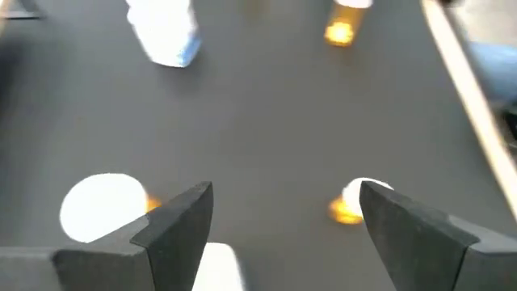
From the viewpoint of someone looking back toward the camera, is the white cap located at (105,202) on their left or right?
right

If you were aiming the camera, would you swing it right or left to put the white cap located at (105,202) dead centre?
left

If the picture were mirrored top-to-bottom, would the white bottle located at (162,18) then sit nearer the top edge than the white cap located at (105,202)?
no

